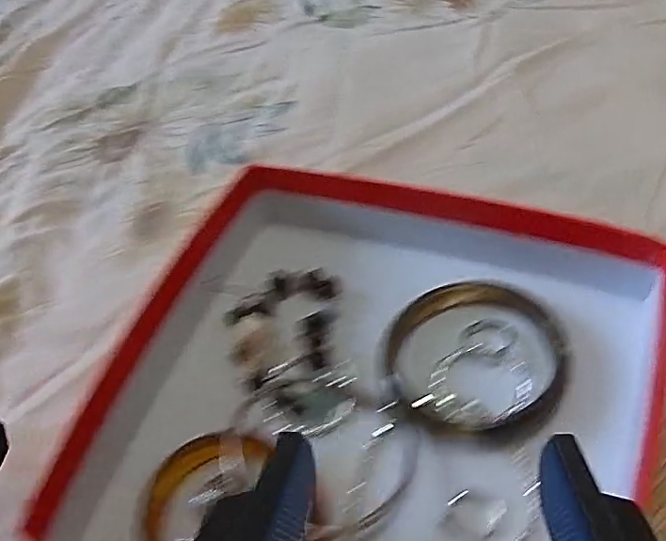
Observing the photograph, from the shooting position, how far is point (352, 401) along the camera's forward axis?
0.23 m

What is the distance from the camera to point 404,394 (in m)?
0.23

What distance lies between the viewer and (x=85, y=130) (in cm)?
42.6

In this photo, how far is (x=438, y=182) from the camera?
0.30m

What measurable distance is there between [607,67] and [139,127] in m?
0.33

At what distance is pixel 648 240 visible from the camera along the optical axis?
0.689ft

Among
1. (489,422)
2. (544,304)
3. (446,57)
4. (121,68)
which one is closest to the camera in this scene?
(489,422)

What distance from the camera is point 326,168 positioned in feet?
1.05

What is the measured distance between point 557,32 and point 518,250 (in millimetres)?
235

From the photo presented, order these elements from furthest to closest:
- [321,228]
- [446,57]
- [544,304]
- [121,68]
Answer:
[121,68], [446,57], [321,228], [544,304]

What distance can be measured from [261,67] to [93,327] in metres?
0.24

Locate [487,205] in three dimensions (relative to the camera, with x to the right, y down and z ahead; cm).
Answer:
(6.5, -2.8, 23.9)

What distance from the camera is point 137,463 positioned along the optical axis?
9.18 inches

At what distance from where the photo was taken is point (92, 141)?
0.41m

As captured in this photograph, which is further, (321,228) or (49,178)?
(49,178)

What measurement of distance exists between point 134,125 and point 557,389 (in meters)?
0.35

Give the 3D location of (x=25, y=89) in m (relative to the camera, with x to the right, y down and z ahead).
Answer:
(-0.335, -0.192, 0.539)

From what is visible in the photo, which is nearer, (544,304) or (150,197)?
(544,304)

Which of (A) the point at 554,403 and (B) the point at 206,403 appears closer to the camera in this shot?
(A) the point at 554,403

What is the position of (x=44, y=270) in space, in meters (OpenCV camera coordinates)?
(-0.182, -0.002, 0.332)

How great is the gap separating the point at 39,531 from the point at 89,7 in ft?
2.21

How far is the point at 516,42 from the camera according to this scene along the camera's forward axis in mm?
379

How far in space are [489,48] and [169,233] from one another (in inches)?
9.82
